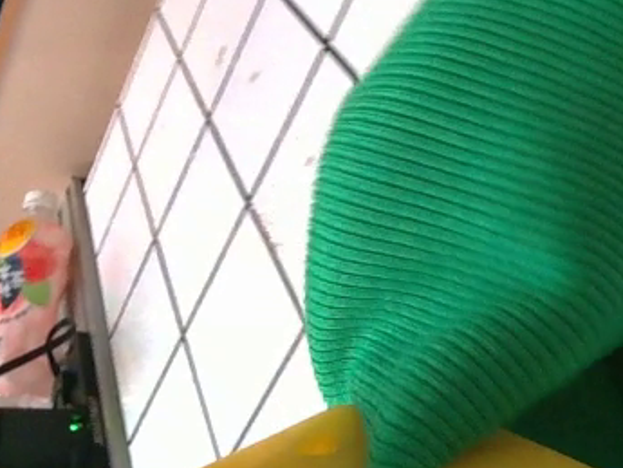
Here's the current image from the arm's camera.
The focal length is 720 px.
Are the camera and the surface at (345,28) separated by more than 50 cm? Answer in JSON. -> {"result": false}
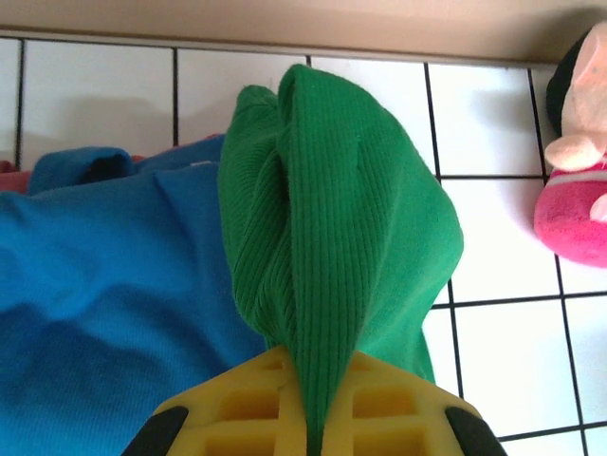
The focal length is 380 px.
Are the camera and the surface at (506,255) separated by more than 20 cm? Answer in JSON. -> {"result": true}
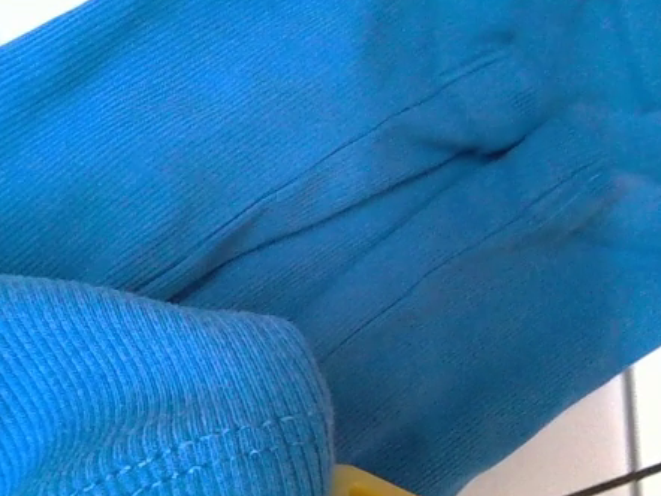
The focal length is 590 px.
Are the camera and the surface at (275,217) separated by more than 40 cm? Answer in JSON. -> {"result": false}
